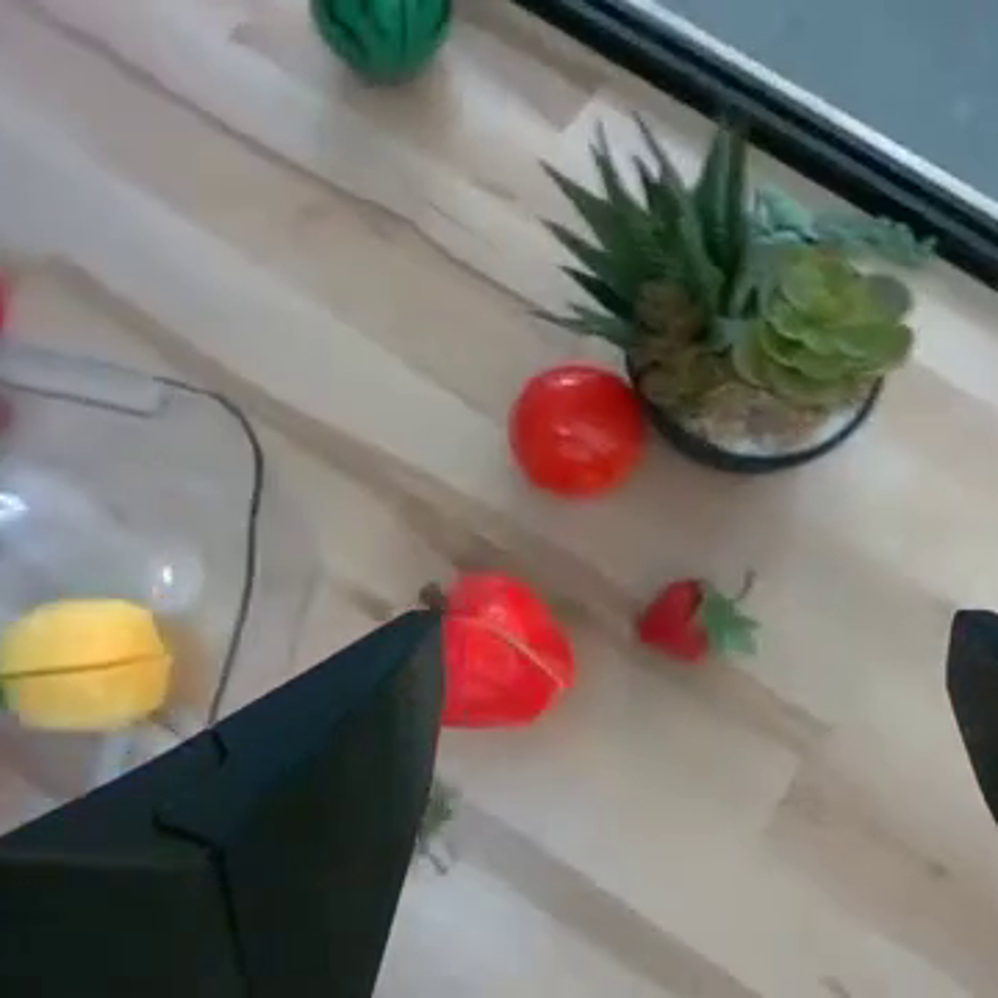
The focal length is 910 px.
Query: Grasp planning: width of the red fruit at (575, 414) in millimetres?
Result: 53 mm.
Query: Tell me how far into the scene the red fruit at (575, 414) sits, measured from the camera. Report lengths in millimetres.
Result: 354 mm.
